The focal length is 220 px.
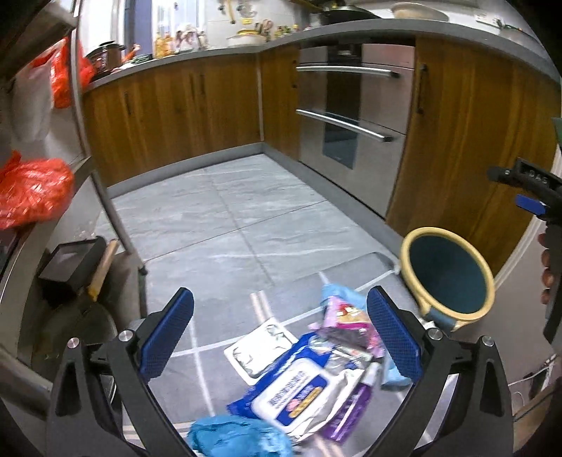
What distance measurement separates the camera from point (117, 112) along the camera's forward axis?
2.846 feet

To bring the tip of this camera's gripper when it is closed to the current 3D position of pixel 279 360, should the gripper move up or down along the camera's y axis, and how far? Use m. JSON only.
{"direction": "down", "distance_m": 0.135}

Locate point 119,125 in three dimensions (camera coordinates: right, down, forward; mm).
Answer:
(-948, -631, 924)

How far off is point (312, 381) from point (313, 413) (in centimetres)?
4.2

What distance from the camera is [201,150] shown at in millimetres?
1301

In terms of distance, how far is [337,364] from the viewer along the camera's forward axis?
0.739 feet

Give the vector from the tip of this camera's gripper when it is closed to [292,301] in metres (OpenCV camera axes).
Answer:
(0.026, 0.084, 0.222)

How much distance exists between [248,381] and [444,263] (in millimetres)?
533

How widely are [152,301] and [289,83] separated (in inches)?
44.73

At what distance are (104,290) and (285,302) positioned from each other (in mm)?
558

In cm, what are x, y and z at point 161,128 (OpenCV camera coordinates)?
(-71.2, -63.0, 108.2)

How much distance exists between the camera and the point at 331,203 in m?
1.004

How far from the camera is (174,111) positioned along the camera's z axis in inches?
41.59

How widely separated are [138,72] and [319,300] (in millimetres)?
1414

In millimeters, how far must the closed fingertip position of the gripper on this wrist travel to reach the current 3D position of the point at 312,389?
172

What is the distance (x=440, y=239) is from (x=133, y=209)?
1.380 meters

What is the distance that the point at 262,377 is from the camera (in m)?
0.235

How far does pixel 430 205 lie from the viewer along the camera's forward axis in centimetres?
51.9

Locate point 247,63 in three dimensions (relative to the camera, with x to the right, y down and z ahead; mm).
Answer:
(-191, -1065, 1069)

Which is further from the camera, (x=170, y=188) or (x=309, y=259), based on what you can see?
(x=170, y=188)

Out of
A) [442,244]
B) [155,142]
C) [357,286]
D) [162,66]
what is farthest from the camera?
[155,142]

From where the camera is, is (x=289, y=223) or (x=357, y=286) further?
(x=289, y=223)

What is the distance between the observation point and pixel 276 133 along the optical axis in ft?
4.053

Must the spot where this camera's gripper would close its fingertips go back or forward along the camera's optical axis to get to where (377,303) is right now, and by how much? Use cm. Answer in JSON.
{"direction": "back", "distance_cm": 3.6}

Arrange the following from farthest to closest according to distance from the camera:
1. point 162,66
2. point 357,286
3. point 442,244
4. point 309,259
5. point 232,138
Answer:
point 232,138
point 162,66
point 309,259
point 442,244
point 357,286

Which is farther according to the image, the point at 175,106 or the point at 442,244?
the point at 175,106

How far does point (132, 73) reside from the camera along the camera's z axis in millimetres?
773
